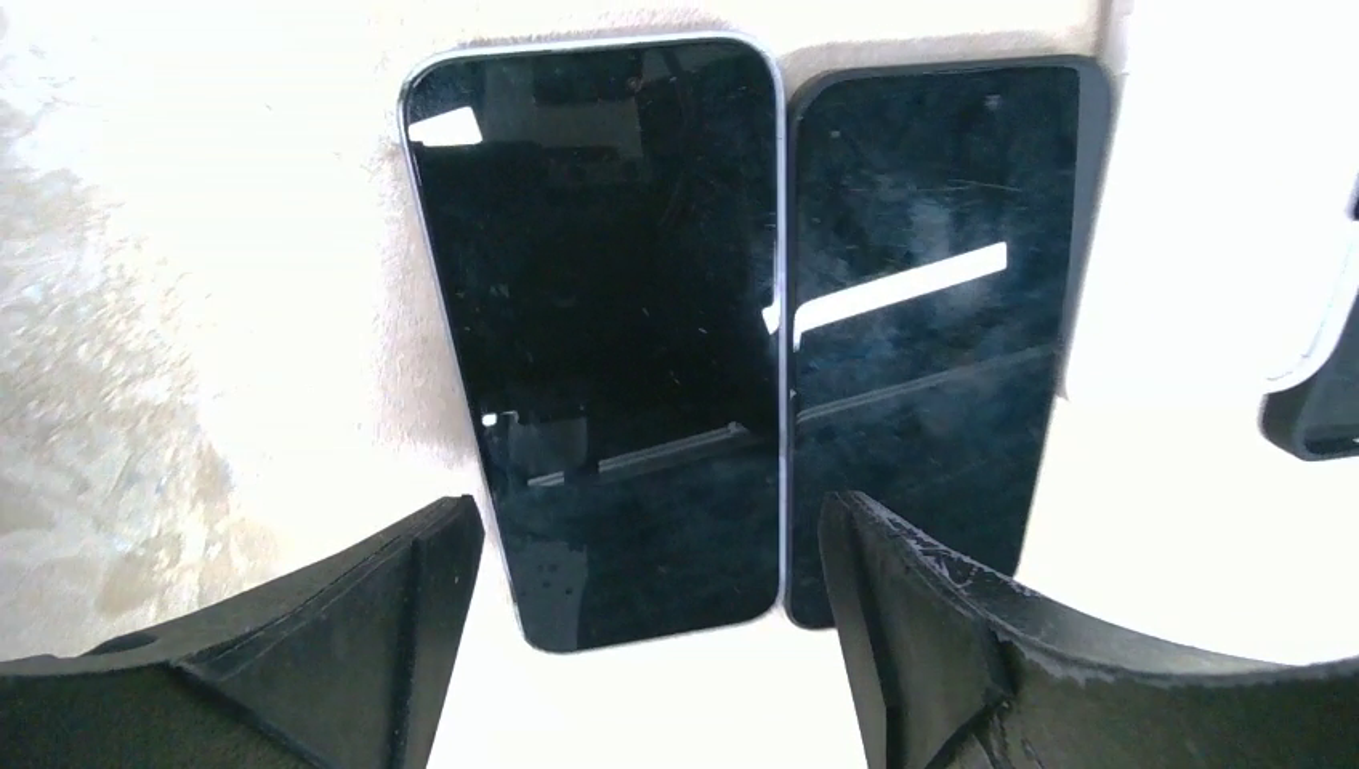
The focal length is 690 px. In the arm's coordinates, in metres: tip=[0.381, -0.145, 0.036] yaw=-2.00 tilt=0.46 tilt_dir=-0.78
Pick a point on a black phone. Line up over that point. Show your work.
Black phone: at (596, 148)
Where the gripper would land: (645, 473)
Error right in the picture ≈ -0.009 m
Error up in the picture ≈ 0.072 m
Picture right, in the arm's axes = (cos(yaw), sin(yaw)) = (cos(-2.00), sin(-2.00)) = (-0.416, -0.909)
Picture up, in the arm's axes = (-sin(yaw), cos(yaw)) = (0.909, -0.416)
Move = error right * picture right + error up * picture up = -0.009 * (-0.416, -0.909) + 0.072 * (0.909, -0.416) = (0.069, -0.022) m
New position = tip + move = (0.381, -0.145) + (0.069, -0.022) = (0.450, -0.167) m
Distance to move = sqrt(0.069^2 + (-0.022)^2) = 0.072 m
Lined up already (within 0.02 m)? 0.072 >= 0.02, so no
